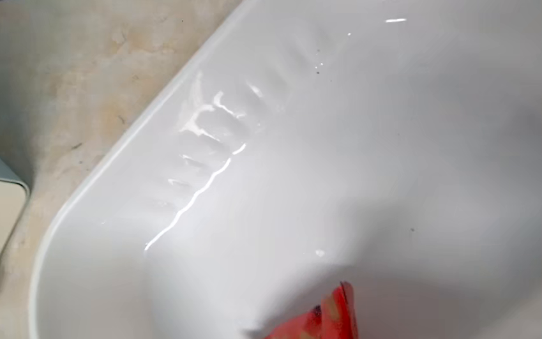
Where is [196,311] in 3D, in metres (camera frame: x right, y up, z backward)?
(-0.041, -0.071, -0.235)

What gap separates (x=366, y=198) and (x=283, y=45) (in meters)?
0.078

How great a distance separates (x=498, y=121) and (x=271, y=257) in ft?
0.385

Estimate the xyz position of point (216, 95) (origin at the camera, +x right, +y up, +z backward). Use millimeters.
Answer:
(-27, 34, -206)

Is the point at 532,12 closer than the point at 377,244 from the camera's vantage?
Yes

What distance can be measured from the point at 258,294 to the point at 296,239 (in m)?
0.033

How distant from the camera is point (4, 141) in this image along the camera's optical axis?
0.333 metres

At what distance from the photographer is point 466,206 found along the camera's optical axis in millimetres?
193

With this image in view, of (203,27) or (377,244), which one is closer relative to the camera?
(377,244)

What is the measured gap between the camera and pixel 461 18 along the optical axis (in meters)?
0.177

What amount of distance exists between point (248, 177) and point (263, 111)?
3.5 cm

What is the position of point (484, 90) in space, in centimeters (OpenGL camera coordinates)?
(9.0, 3.2, -19.4)

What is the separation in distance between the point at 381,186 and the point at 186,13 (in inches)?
6.58

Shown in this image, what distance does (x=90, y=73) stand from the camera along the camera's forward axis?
1.002 ft

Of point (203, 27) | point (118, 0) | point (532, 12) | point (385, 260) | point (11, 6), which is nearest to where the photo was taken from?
point (532, 12)

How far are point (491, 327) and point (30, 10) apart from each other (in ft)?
1.291

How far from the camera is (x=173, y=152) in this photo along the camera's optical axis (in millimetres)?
217

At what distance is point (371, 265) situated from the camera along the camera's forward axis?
204 mm

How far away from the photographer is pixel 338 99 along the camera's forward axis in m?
0.220

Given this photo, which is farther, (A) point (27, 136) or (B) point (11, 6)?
(B) point (11, 6)

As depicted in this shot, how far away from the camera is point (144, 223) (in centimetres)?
24.4

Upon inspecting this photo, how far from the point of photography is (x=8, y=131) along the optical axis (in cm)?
33.3

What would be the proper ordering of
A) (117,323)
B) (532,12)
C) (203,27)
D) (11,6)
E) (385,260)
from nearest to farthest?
(532,12) < (385,260) < (117,323) < (203,27) < (11,6)
